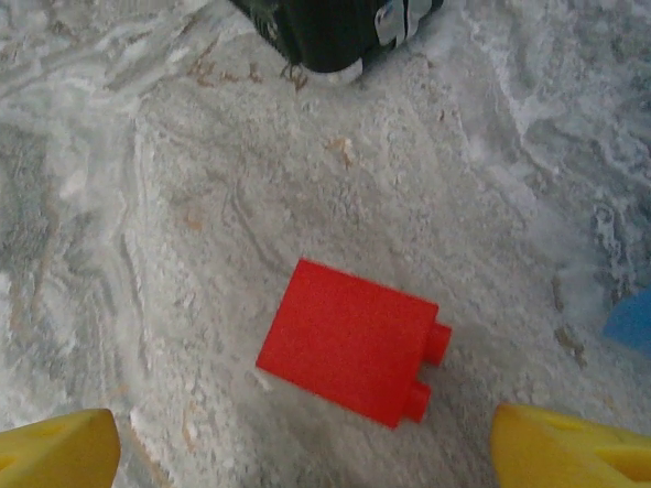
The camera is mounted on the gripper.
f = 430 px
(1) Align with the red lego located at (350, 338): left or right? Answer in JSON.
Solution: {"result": "right"}
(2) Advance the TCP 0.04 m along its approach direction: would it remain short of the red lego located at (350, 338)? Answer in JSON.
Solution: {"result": false}
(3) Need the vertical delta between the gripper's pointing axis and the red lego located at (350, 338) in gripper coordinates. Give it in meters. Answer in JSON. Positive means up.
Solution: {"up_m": 0.009}
